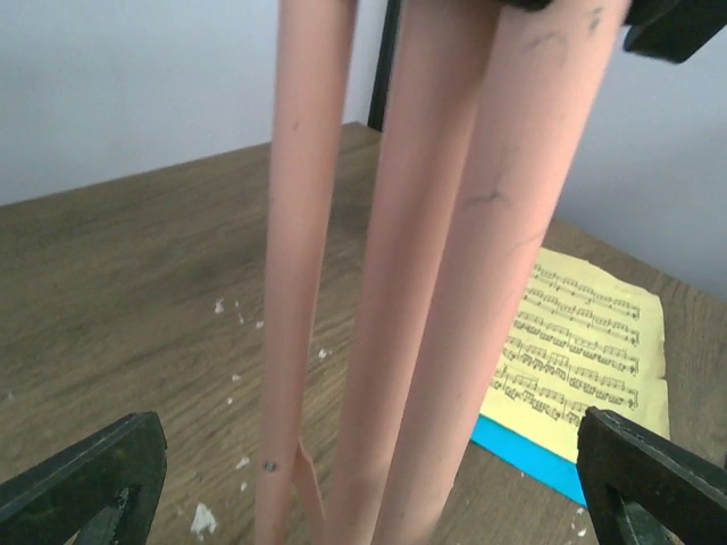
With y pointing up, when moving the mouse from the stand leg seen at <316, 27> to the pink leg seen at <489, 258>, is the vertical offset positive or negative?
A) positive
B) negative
B) negative
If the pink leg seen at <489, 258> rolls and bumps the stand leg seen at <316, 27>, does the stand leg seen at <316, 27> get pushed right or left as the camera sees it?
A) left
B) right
A) left
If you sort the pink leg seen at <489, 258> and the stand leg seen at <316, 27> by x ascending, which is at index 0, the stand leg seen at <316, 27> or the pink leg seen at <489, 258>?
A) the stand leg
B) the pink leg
A) the stand leg
